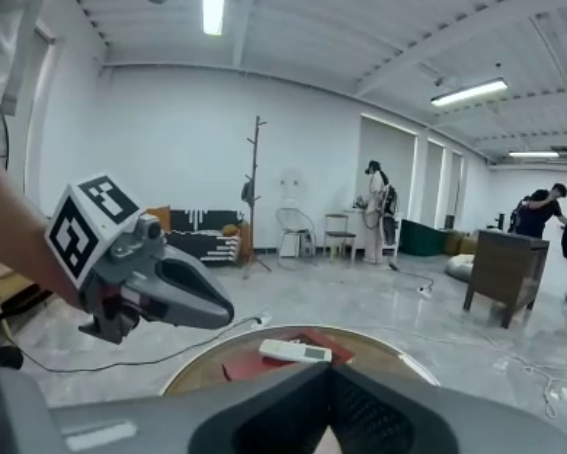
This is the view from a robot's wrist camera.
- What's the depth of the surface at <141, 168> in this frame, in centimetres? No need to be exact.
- Estimated at 301 cm.
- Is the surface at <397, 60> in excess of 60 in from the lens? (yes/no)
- Yes.
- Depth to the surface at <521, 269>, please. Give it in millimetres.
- It's roughly 1037 mm from the lens.
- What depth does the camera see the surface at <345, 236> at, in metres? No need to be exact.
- 3.05 m, roughly.
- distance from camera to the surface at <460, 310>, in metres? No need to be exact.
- I'd estimate 1.47 m.
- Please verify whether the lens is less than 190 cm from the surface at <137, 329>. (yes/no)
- Yes.
